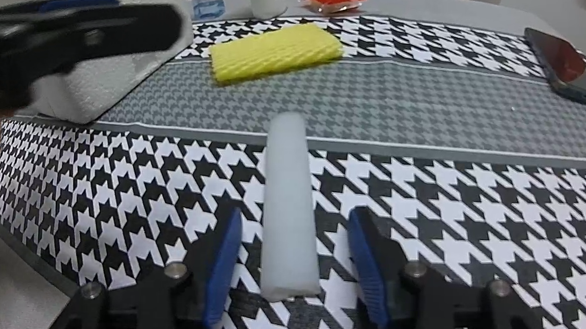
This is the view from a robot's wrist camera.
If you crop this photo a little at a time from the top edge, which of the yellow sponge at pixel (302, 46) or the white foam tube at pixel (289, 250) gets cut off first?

The yellow sponge.

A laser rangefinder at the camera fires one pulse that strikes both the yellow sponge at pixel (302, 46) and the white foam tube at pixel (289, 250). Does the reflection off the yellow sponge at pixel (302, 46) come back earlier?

No.

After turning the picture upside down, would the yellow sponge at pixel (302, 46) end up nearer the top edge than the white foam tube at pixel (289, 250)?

No.

